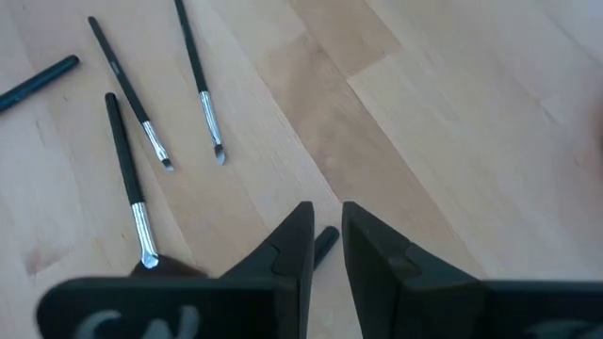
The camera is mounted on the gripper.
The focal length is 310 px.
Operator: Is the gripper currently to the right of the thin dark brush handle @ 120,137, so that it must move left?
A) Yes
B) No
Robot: A
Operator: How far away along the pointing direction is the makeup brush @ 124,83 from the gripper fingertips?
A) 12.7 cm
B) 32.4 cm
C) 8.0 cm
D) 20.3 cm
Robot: A
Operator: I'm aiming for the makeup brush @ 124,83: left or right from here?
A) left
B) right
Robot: A
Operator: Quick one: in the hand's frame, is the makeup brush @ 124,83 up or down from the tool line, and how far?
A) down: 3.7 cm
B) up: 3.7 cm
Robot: B
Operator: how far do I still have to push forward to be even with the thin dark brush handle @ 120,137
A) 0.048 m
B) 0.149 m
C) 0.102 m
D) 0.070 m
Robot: C
